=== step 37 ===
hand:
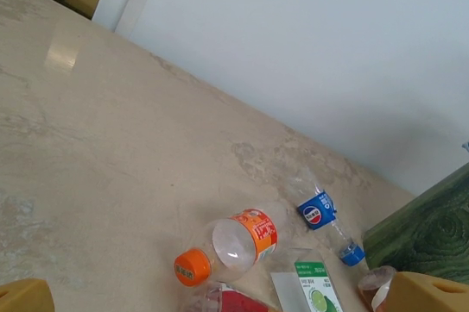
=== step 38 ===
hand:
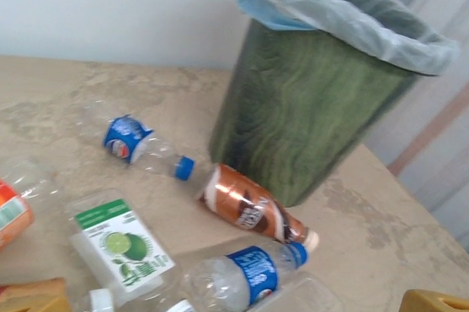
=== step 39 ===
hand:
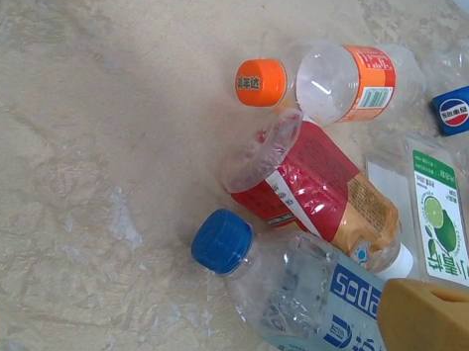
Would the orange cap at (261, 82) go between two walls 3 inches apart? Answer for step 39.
yes
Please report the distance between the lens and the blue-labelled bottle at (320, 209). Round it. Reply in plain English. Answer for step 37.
19 inches or so.
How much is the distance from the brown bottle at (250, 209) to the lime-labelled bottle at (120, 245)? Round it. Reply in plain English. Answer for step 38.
The distance is about 6 inches.
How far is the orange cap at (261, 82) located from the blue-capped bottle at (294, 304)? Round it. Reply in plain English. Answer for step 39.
About 5 inches.
